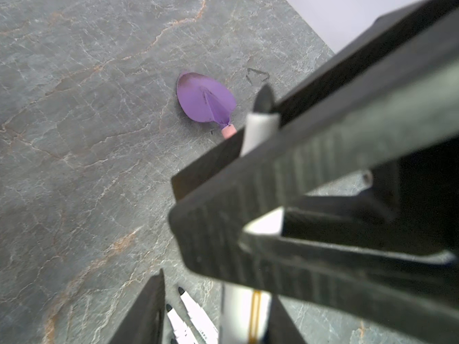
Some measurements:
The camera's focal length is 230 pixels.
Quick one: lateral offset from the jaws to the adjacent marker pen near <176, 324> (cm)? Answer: Maybe 2.1 cm to the left.
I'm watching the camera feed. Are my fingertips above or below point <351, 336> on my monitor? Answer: The fingertips appear above point <351, 336> in the image.
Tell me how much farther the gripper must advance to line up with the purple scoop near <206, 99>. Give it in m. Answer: 0.232 m from the fingertips.
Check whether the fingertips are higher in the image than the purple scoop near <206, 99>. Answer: No.
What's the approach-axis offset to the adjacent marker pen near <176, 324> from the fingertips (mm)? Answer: The adjacent marker pen near <176, 324> is 56 mm ahead.
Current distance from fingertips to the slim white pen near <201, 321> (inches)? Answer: Around 0.9 in to the slim white pen near <201, 321>.
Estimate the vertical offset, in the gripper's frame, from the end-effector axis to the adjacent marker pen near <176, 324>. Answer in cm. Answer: The TCP, moving up or down in the gripper frame to center on the adjacent marker pen near <176, 324>, needs to go 12.2 cm down.
